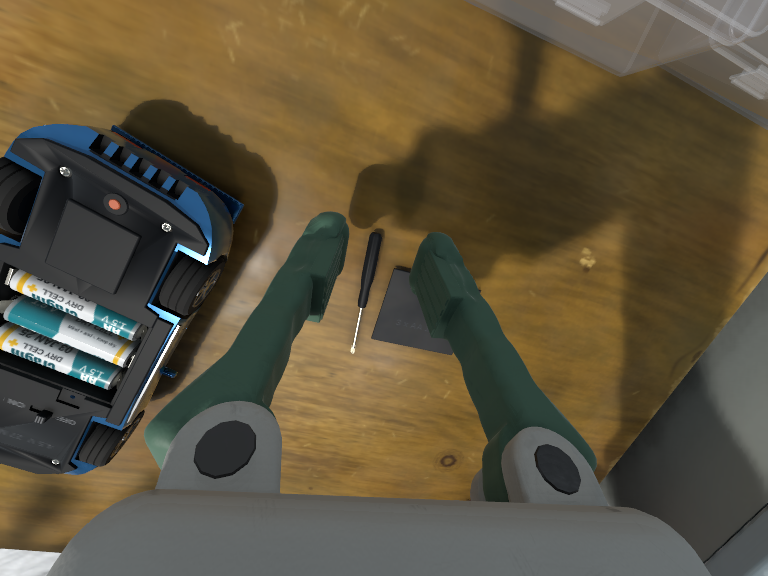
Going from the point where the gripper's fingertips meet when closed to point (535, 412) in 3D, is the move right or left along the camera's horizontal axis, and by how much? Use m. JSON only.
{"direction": "right", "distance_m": 0.039}

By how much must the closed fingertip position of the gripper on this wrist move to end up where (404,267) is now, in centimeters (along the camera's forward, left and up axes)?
(4.9, -1.4, -0.3)

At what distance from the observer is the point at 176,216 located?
118mm

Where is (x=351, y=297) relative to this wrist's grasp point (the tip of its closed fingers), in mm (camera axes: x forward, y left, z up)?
(53, 19, -22)

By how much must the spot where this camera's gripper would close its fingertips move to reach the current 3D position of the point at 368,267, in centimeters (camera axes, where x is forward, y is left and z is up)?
(3.9, 0.7, -0.4)

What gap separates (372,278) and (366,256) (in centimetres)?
1.4

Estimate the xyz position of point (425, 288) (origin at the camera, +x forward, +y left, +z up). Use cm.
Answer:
(12.3, -1.7, 0.0)

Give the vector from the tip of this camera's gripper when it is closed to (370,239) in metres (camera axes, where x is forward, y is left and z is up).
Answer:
(0.035, 0.006, 0.012)

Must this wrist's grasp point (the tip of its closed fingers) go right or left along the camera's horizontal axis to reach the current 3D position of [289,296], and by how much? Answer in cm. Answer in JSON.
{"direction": "left", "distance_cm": 2.6}

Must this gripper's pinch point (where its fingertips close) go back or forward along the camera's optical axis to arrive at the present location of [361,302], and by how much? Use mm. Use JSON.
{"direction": "forward", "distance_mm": 48}

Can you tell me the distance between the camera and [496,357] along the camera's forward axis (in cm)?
8.7

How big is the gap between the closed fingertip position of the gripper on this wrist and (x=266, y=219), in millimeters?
74

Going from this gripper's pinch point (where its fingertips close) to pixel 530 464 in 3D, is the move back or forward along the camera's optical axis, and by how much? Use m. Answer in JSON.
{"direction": "back", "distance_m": 0.074}

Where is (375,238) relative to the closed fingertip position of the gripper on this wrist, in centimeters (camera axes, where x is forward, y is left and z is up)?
(3.4, 0.3, 1.2)

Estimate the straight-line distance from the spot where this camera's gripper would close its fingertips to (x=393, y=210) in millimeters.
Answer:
47

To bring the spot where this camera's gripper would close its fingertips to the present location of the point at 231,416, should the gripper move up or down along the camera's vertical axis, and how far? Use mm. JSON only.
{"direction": "down", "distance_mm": 39}

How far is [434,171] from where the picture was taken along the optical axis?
166 mm

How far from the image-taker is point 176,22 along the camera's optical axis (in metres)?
0.13

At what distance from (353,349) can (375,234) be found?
0.08 meters
